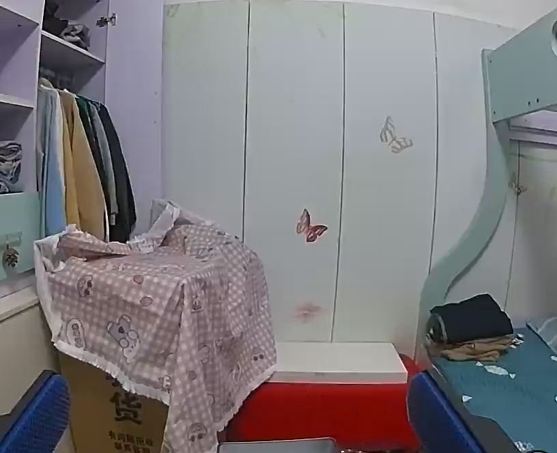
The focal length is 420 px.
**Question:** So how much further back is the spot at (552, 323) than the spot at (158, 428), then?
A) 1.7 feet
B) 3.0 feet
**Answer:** A

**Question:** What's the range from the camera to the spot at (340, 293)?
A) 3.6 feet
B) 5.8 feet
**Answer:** B

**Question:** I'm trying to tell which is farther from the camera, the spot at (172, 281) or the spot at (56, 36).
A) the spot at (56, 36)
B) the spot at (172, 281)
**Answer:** A

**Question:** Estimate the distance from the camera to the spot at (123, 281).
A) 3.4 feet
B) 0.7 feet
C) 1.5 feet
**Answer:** A

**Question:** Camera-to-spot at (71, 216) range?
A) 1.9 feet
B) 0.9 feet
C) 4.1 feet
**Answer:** C

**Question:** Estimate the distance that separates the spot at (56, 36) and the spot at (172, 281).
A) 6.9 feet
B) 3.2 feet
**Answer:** B

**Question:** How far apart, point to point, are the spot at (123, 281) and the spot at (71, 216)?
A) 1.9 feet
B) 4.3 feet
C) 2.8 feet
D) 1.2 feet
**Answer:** D

